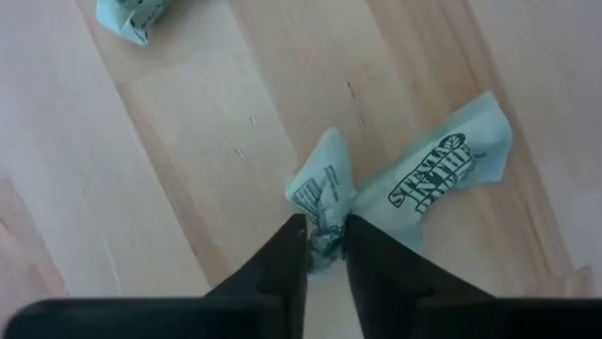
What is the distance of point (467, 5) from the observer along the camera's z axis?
117 mm

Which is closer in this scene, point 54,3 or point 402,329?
point 402,329

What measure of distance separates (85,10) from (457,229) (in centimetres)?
14.7

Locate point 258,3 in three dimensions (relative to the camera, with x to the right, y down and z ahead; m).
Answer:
(-0.014, -0.056, 0.111)

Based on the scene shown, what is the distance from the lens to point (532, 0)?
0.391 ft

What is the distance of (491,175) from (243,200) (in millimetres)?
87

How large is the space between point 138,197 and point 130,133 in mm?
21

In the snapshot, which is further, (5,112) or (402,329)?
(5,112)

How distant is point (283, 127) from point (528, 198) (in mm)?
93

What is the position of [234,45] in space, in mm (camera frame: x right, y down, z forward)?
(-22, -42, 111)

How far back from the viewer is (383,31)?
0.377 ft

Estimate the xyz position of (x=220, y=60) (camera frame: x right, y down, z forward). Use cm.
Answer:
(-2.7, -3.6, 11.1)

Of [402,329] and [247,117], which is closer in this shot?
[402,329]

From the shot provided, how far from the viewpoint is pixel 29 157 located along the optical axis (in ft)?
0.350

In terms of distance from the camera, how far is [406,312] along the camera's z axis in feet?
0.194

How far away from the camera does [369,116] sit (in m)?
0.115

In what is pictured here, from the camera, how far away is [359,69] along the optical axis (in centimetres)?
11.5

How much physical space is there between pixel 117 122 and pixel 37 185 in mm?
34

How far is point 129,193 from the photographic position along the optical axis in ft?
0.360

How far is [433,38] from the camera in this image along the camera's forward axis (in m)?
0.117
